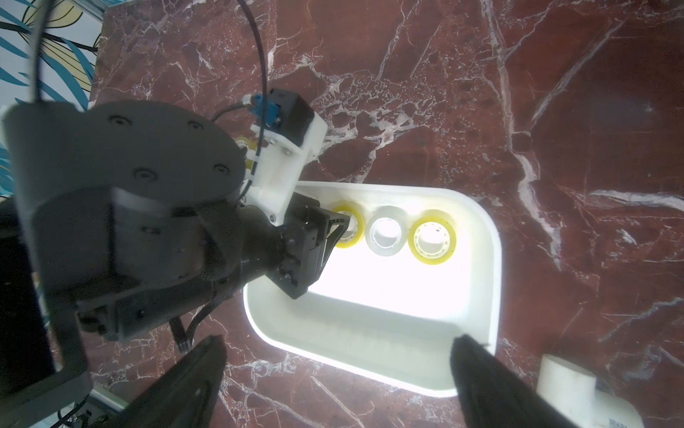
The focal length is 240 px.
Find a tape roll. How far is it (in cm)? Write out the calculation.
Location: (431, 234)
Edges: (409, 246), (454, 230)
Apparent size = √((454 - 409)² + (246 - 230)²) = 48 px
True size ≈ 4.8 cm
Depth = focal length · true size / apparent size = 240 · 4.8 / 48 = 24.0 cm
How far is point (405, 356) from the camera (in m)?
0.24
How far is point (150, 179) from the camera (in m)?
0.08
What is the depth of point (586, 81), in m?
0.24
